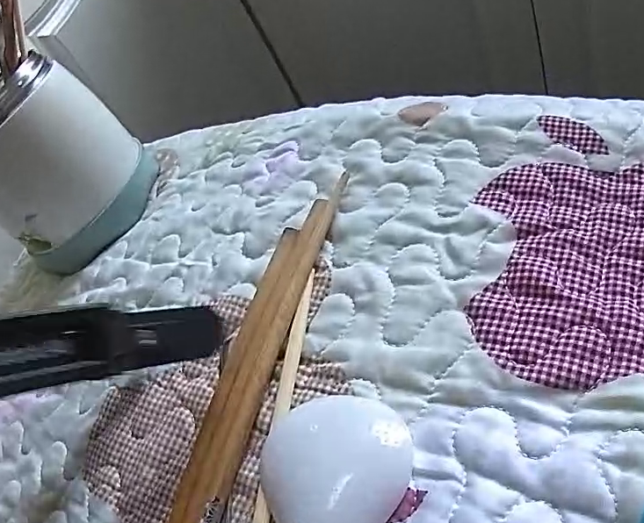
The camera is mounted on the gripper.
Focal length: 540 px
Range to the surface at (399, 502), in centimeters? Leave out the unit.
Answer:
16
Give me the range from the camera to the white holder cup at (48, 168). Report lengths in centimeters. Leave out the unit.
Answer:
29
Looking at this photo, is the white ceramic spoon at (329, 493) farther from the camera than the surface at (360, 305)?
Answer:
No
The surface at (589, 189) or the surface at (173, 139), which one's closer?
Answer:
surface at (589, 189)
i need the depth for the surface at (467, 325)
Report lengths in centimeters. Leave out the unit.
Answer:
19
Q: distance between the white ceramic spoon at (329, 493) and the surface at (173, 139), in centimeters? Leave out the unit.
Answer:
30
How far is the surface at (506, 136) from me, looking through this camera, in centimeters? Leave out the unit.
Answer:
24
